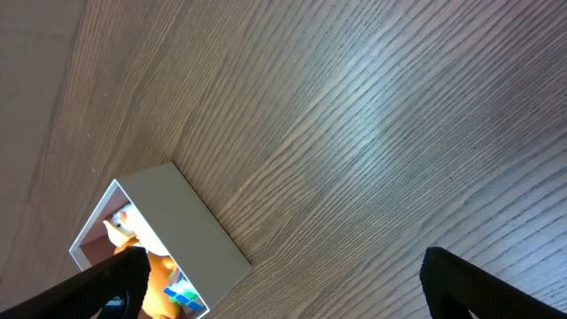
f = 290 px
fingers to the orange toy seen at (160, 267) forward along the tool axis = 23.5 centimetres
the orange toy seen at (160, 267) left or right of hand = left
